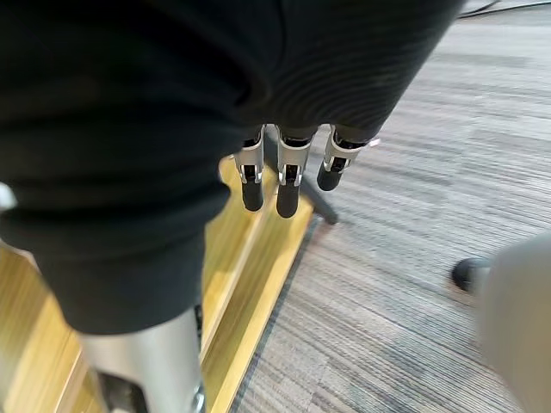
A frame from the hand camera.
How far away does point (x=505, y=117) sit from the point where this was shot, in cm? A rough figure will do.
~49 cm
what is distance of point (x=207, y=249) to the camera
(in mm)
~364 mm
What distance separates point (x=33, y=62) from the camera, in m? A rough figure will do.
~0.03 m
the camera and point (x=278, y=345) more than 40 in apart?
no
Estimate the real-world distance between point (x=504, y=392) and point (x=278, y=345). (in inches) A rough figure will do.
~16 in
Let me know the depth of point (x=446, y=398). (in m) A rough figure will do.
~0.44 m
